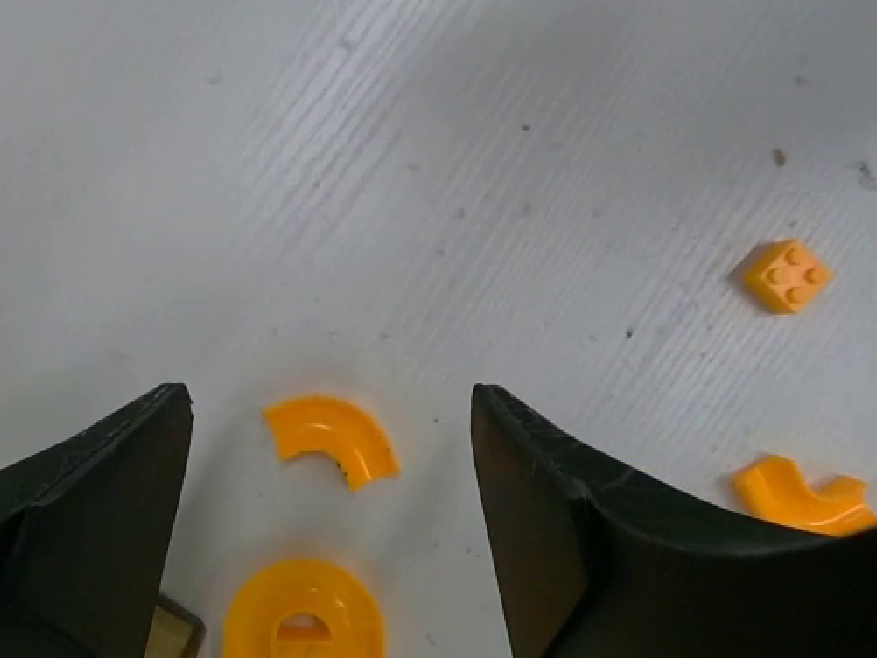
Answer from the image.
Q: Splitting the image with a vertical line between the half-round orange plastic lego near <772, 489> and the orange curved lego near <305, 630>, is the half-round orange plastic lego near <772, 489> in the right or left part? Format: JSON
A: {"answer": "right"}
Q: After turning this image 90 degrees to the left, is the orange curved lego near <305, 630> in the bottom or top half? Format: JSON
A: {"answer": "bottom"}
Q: Suppose the half-round orange plastic lego near <772, 489> and a cup placed at the exact middle of the image trade positions. Which way does the cup travel, left or right? Format: JSON
A: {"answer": "right"}
